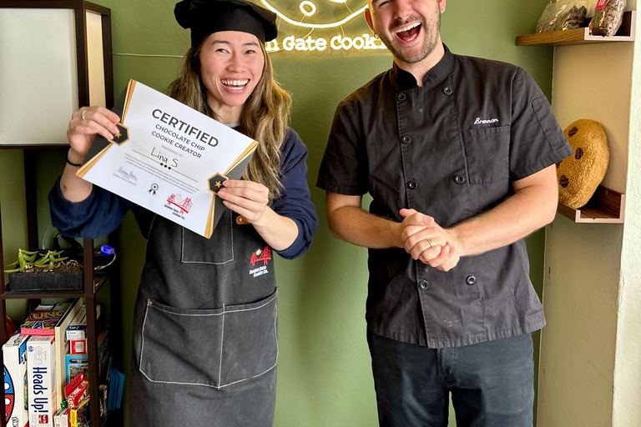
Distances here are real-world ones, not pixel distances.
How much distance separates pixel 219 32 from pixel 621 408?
1710mm

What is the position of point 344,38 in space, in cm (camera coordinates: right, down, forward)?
(9, -66, 219)

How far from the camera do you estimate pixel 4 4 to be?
1.80 metres

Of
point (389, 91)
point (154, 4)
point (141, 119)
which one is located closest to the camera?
point (141, 119)

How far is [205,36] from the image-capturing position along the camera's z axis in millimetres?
1605

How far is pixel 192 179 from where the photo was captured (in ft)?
4.93

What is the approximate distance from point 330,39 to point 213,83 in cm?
74

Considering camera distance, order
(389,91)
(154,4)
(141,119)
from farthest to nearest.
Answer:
(154,4) → (389,91) → (141,119)

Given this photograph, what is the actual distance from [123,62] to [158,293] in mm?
981

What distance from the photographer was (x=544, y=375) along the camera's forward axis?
2361 millimetres

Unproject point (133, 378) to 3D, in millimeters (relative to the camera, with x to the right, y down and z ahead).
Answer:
(-538, 473, 1664)

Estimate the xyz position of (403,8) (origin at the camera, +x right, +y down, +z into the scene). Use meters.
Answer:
(0.24, -0.58, 1.65)

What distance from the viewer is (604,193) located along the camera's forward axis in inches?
75.5

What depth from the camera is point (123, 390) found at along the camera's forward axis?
2367mm

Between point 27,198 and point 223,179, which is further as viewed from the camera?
point 27,198

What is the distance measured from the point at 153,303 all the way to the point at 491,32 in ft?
5.14

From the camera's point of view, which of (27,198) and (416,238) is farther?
(27,198)

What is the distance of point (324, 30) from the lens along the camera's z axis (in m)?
2.18

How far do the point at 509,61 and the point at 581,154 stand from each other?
534 millimetres

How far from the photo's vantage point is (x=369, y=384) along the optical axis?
2.42 m

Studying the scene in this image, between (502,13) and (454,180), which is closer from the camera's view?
(454,180)

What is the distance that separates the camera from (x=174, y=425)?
62.7 inches

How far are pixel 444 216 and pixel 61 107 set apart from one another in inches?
49.3
